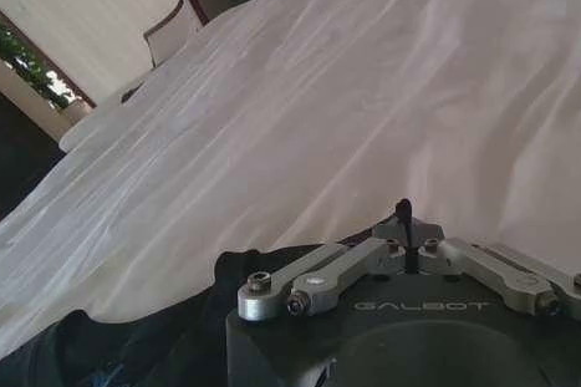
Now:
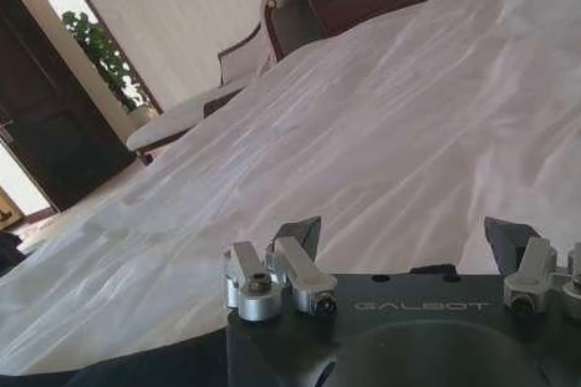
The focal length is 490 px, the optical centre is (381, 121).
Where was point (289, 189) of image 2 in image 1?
[167, 226]
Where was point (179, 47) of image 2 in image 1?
[99, 33]
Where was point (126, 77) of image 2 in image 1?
[51, 73]
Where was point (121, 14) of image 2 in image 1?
[22, 2]
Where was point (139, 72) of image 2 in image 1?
[59, 65]
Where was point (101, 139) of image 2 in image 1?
[33, 144]
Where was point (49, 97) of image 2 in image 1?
out of view
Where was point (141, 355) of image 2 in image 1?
out of view
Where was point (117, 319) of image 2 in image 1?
out of view
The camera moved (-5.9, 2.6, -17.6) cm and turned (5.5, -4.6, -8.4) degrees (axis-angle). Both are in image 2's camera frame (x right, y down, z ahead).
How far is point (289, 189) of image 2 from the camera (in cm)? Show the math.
Same point in image 1: (167, 226)
Lens distortion: small
Without the rotation = (167, 226) rotated by (-5.5, 4.6, 8.4) degrees = (192, 242)
Disparity in x = 192 − 289 = -97 px
Pixels from centre = 192 − 381 = -189 px
Depth = (focal length × move right − pixels from centre × move ahead) ÷ disparity = (490 × (-5.9) − (-189) × (-17.6)) ÷ (-97) = (-2891 − 3326.4) ÷ (-97) = -6217.4 ÷ (-97) = 64.1 cm
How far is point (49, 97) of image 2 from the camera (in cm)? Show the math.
Same point in image 1: out of view, so can't triangulate
Depth by eye ≈ 453.1 cm
